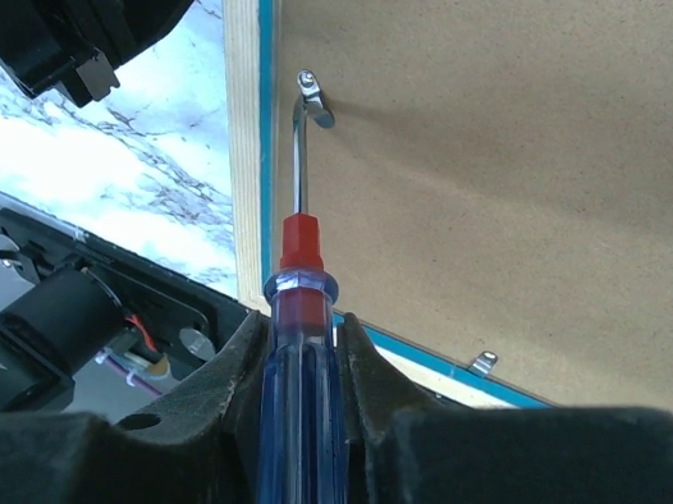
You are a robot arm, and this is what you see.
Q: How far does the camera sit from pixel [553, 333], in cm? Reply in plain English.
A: 20 centimetres or so.
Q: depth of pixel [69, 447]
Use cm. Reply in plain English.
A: It's about 3 centimetres away.
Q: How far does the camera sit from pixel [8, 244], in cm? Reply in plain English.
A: It's 39 centimetres away.
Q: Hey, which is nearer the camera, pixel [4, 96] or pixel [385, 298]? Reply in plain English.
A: Pixel [385, 298], I think.
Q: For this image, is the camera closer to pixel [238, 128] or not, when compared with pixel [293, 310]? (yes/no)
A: No
